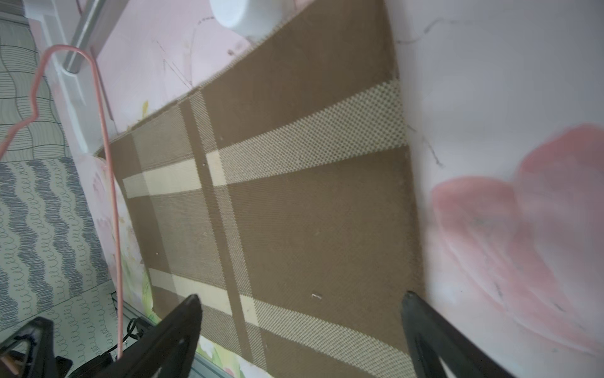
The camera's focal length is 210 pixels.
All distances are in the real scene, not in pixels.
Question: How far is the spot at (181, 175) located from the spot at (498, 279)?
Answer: 28.9 cm

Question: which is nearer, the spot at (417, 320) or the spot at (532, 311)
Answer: the spot at (417, 320)

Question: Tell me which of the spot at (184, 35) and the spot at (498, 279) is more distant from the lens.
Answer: the spot at (184, 35)

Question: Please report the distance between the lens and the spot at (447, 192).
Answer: 11.6 cm

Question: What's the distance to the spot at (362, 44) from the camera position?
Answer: 11.2 cm

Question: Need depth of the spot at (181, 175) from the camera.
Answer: 25.1 cm

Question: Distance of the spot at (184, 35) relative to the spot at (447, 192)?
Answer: 25.9 cm

